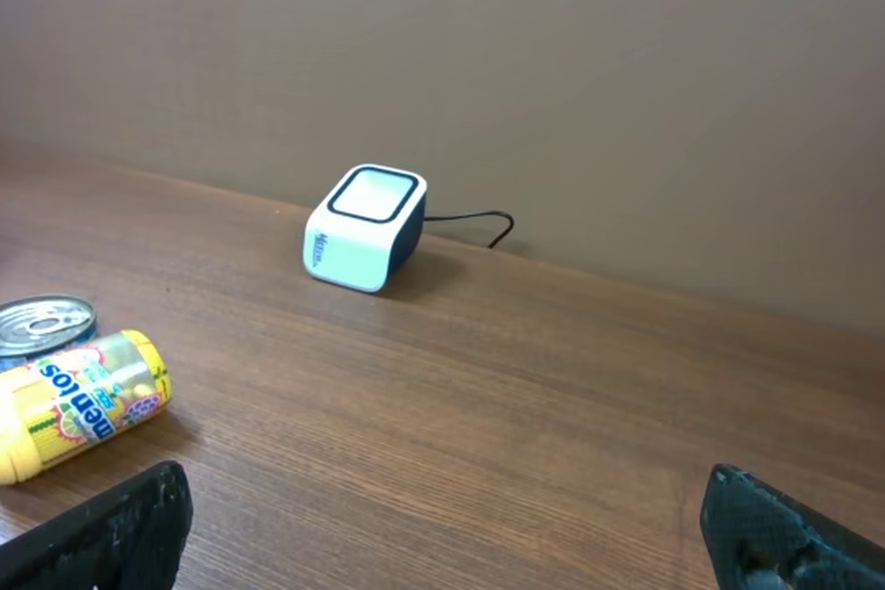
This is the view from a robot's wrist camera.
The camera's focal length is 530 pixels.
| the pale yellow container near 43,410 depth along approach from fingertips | 0.150 m |
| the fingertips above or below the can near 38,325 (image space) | below |
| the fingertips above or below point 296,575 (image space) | above |
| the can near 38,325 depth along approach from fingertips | 0.239 m |
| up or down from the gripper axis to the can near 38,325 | down |
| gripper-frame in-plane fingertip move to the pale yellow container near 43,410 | left by 0.210 m / down by 0.098 m |
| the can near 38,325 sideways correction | left by 0.277 m |
